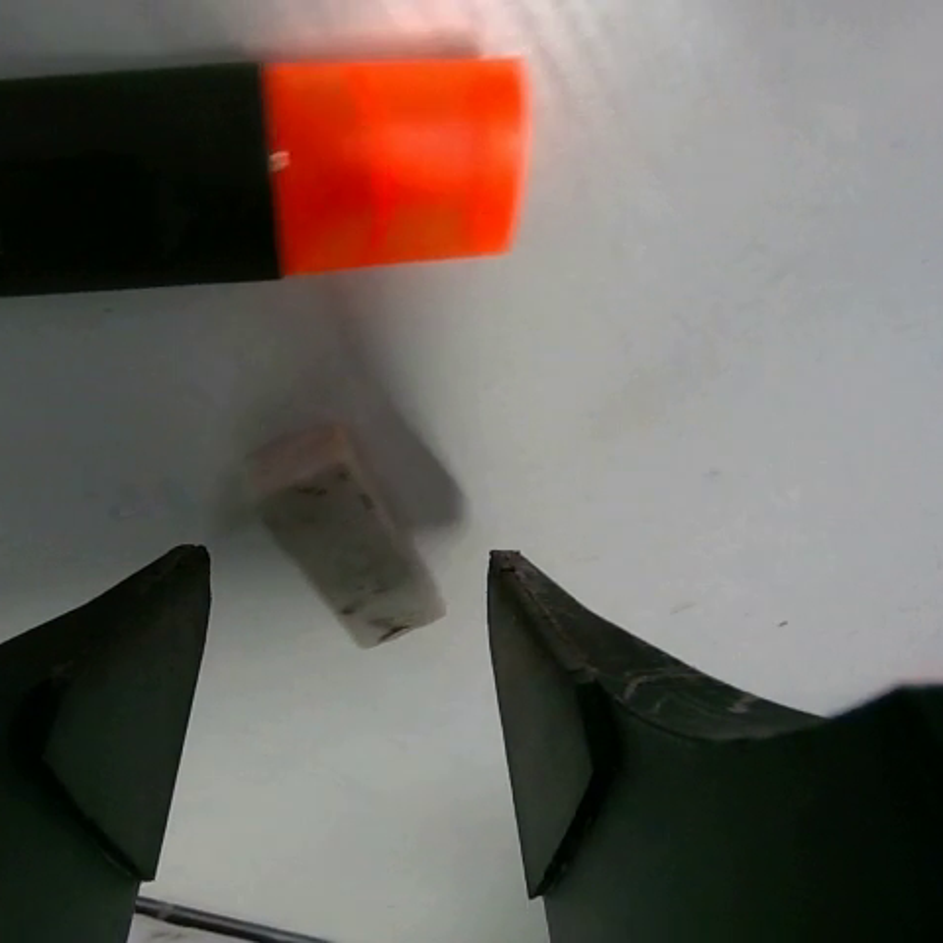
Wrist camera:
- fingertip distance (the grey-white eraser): 1.8 cm
